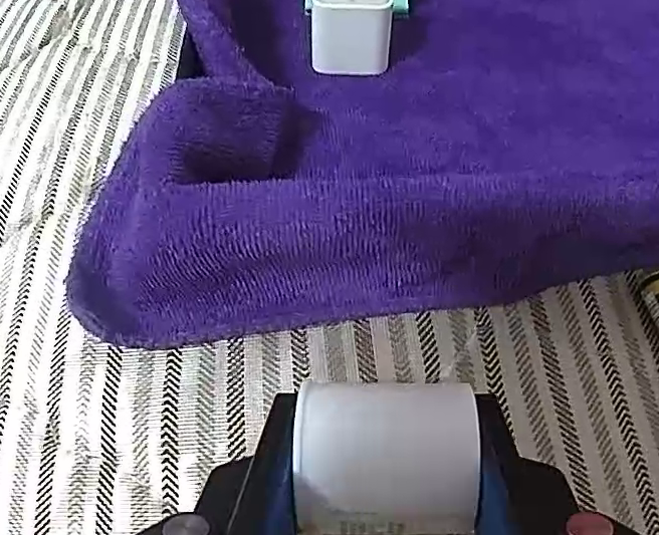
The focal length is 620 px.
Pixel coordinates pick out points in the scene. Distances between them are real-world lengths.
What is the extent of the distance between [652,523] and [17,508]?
0.15 metres

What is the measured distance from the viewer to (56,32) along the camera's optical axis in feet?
0.79

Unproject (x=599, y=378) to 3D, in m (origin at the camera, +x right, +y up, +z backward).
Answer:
(0.068, -0.029, -0.143)

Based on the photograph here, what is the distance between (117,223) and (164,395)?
4.3 cm

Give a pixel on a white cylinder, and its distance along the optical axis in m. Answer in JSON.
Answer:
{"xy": [385, 458], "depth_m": 0.093}

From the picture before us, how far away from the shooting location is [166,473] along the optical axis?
5.19 inches

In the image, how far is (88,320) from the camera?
141mm

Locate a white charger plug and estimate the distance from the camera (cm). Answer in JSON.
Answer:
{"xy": [352, 26], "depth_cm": 19.0}

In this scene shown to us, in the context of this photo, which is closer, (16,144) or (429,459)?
(429,459)

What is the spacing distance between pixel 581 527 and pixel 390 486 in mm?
31

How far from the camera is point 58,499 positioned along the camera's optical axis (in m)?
0.13

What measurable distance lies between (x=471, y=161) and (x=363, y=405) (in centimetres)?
10.6

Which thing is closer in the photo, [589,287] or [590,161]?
[589,287]

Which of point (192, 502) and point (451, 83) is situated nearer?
point (192, 502)

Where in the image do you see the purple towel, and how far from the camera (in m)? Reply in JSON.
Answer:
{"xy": [545, 121], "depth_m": 0.193}

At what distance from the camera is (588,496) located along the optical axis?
0.412 ft

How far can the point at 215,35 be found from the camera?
16.9cm

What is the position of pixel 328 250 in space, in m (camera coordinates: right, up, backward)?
(0.000, 0.004, -0.136)

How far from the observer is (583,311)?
0.15 metres

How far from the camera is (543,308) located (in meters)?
0.15
